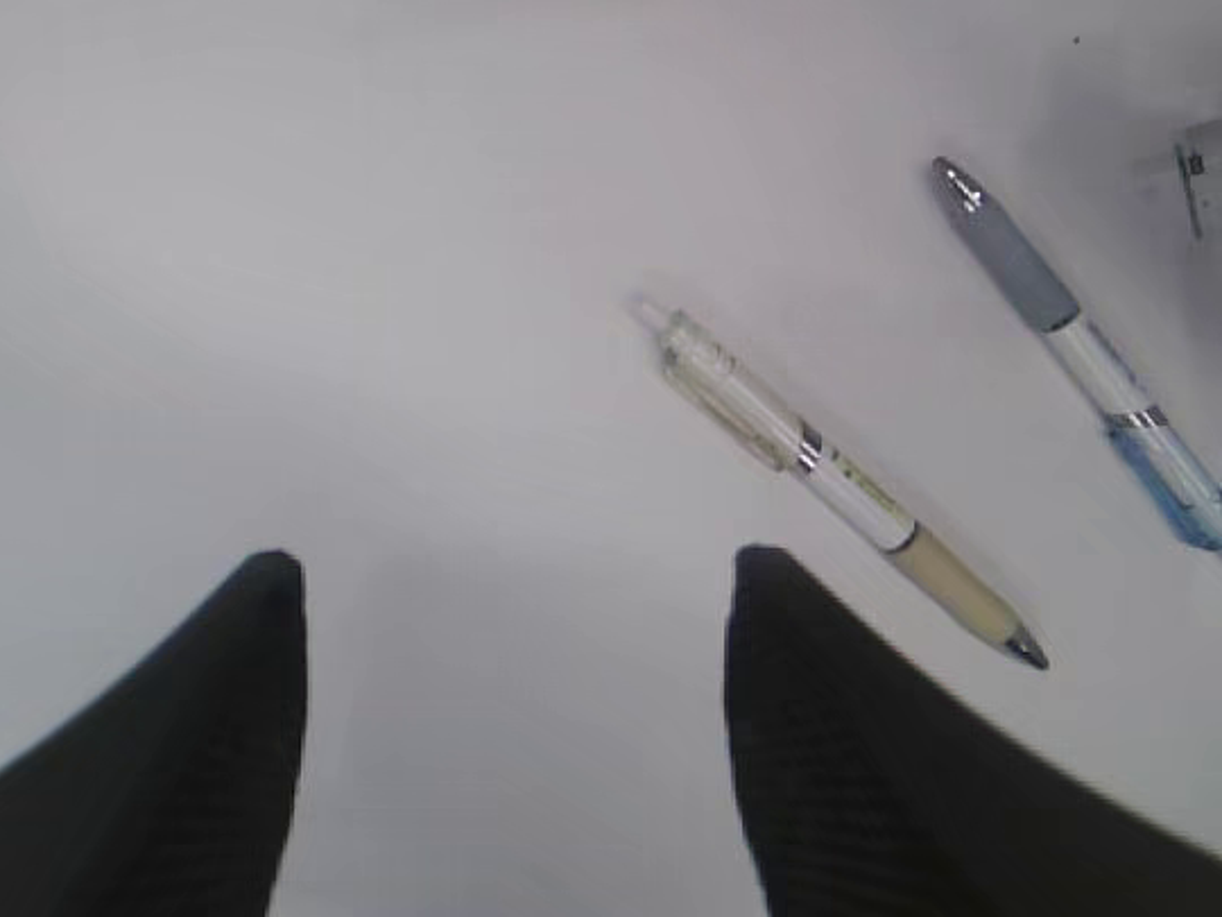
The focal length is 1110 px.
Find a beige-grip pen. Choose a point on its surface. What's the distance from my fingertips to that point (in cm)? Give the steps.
Where the fingertips would meet: pixel (520, 628), depth ≈ 12.0 cm
Beige-grip pen: pixel (702, 367), depth ≈ 28.8 cm
Ahead = object depth - fingertip depth = 28.8 - 12.0 = 16.8 cm
Right of the fingertips ≈ 5.0 cm
Down from the fingertips ≈ -2.3 cm
Straight-line distance = sqrt(ahead^2 + right^2 + down^2) = sqrt(16.8^2 + 5.0^2 + (-2.3)^2) = 17.7 cm
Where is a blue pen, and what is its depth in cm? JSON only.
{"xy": [1168, 469], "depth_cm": 31.2}
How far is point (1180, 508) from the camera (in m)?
0.32
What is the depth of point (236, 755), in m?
0.09
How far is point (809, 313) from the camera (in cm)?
30.3
